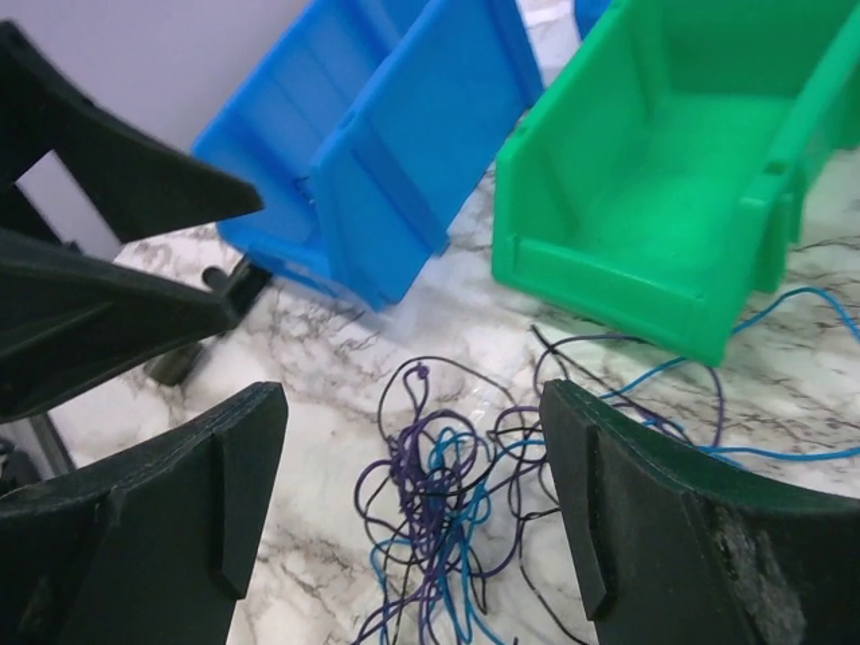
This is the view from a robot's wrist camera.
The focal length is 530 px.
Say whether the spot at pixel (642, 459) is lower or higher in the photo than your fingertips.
Lower
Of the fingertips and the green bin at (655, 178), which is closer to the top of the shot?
The green bin at (655, 178)
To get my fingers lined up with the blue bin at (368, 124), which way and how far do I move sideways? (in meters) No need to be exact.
0.03 meters left
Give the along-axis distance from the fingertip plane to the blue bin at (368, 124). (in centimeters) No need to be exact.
Roughly 18 centimeters
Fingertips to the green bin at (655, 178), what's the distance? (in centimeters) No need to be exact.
Roughly 22 centimeters
